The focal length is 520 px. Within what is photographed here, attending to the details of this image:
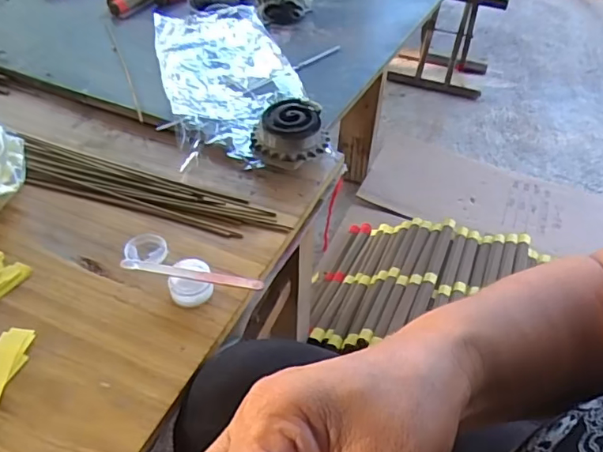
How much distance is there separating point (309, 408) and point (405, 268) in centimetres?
75.8

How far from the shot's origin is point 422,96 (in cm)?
153.5

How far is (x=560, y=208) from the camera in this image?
1.173 metres

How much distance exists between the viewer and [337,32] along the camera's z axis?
31.89 inches

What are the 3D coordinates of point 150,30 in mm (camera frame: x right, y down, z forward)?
(-227, -295, 790)

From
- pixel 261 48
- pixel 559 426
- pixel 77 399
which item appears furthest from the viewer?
pixel 261 48

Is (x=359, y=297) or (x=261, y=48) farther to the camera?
(x=359, y=297)

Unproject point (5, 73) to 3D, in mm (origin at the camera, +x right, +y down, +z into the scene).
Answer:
(-390, -201, 701)

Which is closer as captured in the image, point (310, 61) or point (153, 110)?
point (153, 110)

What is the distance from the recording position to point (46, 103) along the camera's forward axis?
0.679m

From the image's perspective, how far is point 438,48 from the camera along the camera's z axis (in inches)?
66.29

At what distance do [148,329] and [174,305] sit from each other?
0.097 feet

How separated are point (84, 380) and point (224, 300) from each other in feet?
0.407

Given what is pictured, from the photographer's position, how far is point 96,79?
70.2 cm

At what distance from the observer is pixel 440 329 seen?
0.690ft

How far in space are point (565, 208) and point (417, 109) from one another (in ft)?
1.683

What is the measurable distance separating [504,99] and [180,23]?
3.555 feet

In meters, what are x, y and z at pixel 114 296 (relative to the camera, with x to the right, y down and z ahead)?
(-0.161, 0.061, 0.455)

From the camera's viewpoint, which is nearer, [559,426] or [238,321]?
[559,426]

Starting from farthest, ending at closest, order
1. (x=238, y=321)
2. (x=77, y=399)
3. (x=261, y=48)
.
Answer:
(x=261, y=48) → (x=238, y=321) → (x=77, y=399)

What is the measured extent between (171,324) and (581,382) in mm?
308

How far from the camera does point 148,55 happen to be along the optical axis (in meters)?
0.721

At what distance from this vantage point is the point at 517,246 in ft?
2.932
